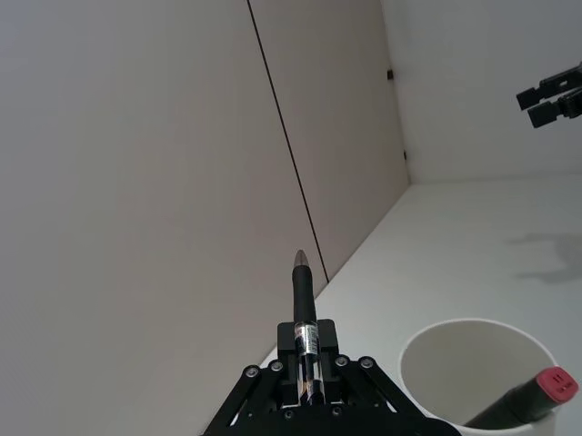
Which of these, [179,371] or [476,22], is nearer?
[179,371]

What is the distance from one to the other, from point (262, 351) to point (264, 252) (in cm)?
12.1

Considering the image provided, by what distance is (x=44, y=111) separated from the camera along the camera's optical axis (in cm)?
25.7

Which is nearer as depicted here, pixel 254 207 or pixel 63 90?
pixel 63 90

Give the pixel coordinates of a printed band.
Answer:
[308,343]

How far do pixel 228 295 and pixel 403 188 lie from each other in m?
0.553

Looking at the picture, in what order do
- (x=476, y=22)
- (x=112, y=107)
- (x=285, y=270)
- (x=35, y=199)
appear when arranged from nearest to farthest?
(x=35, y=199) < (x=112, y=107) < (x=285, y=270) < (x=476, y=22)

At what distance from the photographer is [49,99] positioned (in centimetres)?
26.0

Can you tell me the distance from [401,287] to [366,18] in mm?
506

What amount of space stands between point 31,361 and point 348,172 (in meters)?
0.495

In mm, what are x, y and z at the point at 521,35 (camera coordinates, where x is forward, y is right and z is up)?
(622, 402, 312)

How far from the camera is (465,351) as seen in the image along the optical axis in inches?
9.63

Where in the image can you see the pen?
(305,301)

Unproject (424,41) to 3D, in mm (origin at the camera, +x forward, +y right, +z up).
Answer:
(708, 263, 343)

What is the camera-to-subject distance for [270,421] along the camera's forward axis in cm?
12.4

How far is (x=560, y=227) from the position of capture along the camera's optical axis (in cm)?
52.0

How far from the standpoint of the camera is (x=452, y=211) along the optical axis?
667mm

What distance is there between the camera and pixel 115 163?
29.8cm

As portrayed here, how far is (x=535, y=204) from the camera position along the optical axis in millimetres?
599
